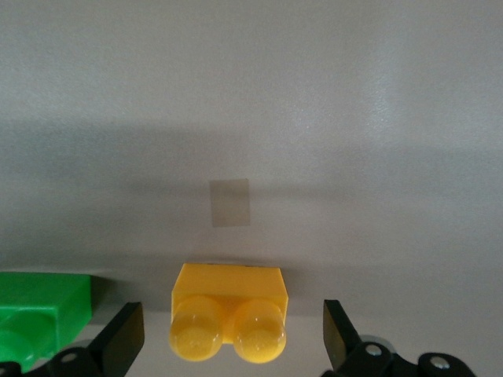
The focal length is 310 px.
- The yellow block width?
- roughly 60 mm
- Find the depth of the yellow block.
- roughly 163 mm
